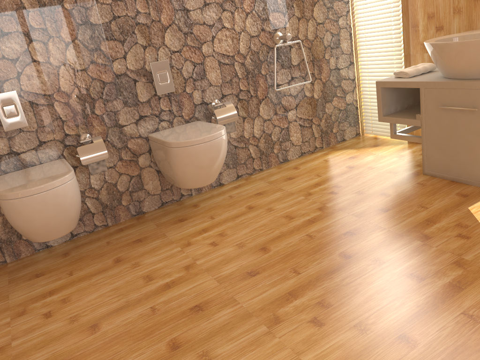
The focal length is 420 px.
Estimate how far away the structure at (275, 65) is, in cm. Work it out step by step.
Edge pixels: (288, 39), (288, 88)
True size ≈ 35.0 cm
Size in the image = 88 − 39 = 49 px
Depth = focal length × true size / size in the image = 420 × 35.0 / 49 = 300.0 cm
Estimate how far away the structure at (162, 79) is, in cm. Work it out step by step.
Edge pixels: (159, 61), (166, 93)
True size ≈ 20.8 cm
Size in the image = √((166 − 159)² + (93 − 61)²) = 33 px
Depth = focal length × true size / size in the image = 420 × 20.8 / 33 = 264.7 cm
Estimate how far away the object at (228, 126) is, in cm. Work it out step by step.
Edge pixels: (212, 118), (235, 124)
True size ≈ 15.9 cm
Size in the image = √((235 − 212)² + (124 − 118)²) = 24 px
Depth = focal length × true size / size in the image = 420 × 15.9 / 24 = 278.2 cm
